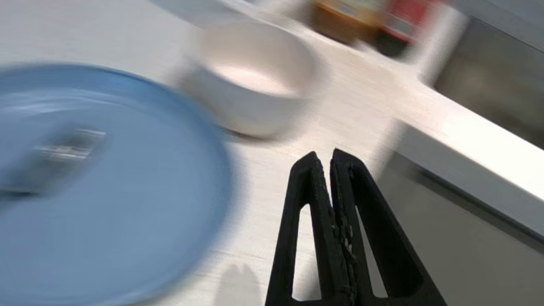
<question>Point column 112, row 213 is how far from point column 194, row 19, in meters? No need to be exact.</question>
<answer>0.25 meters</answer>
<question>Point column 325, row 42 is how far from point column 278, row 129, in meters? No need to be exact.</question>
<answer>0.20 meters</answer>
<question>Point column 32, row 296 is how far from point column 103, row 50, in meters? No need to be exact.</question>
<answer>0.24 meters</answer>
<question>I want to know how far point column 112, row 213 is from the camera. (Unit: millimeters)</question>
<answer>269 millimeters</answer>
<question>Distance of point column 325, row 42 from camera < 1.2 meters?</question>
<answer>yes</answer>
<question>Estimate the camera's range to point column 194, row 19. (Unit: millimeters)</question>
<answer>451 millimeters</answer>
